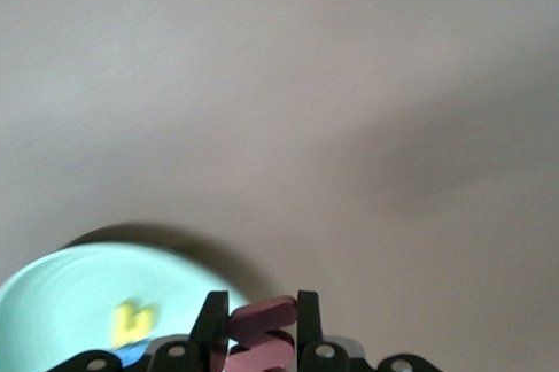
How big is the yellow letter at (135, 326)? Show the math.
Real size ~ 3.0 cm
Edges: (111, 321), (152, 330)
Size in the image = sqrt((152 - 111)**2 + (330 - 321)**2) = 42 px
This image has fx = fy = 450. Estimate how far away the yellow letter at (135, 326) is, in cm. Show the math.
Distance = focal length * real size / size in the image = 450 * 3.0 / 42 = 32.1 cm
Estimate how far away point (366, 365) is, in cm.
12.0
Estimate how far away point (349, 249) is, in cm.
28.3
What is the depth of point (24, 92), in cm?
26.5
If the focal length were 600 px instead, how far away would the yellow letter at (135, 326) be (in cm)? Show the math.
Distance = focal length * real size / size in the image = 600 * 3.0 / 42 = 42.9 cm
